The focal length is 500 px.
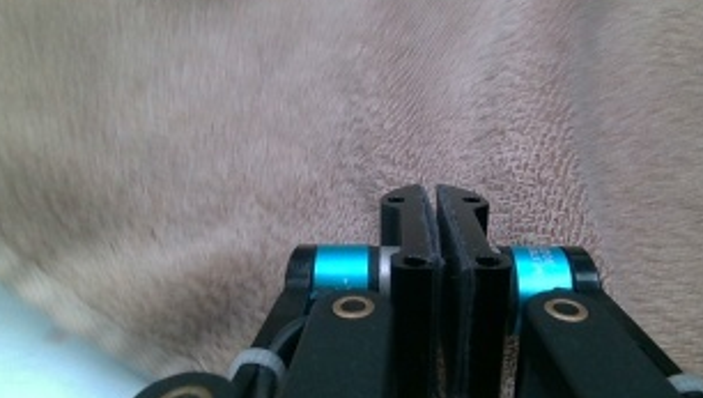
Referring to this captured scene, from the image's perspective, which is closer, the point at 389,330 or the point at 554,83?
the point at 389,330

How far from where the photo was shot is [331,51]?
168 millimetres

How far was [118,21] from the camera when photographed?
0.583 feet

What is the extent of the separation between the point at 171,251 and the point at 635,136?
139 millimetres

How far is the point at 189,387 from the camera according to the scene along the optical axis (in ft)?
0.20

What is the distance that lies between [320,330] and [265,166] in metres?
0.08

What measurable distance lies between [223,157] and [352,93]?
0.04 meters

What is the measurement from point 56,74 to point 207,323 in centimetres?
10.2

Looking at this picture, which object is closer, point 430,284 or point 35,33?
point 430,284

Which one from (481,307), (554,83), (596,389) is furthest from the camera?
(554,83)

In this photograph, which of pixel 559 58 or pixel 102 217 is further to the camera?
pixel 559 58

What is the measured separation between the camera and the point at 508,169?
142 millimetres

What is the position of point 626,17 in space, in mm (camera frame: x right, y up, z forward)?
(100, 66, 176)

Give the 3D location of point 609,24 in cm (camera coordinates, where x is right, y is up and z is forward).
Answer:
(9.3, 6.3, 17.4)

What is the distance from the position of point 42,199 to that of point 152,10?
7.9cm

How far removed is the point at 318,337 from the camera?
0.219 feet

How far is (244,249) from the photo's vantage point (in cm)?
13.1

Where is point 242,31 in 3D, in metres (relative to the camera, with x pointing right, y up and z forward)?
(-0.037, 0.058, 0.174)

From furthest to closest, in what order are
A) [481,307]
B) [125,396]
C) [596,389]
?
[125,396]
[481,307]
[596,389]

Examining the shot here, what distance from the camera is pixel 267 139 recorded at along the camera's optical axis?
15.0 centimetres

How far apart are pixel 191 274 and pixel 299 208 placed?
32 mm

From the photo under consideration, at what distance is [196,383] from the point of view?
62 millimetres

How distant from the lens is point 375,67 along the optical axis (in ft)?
0.54
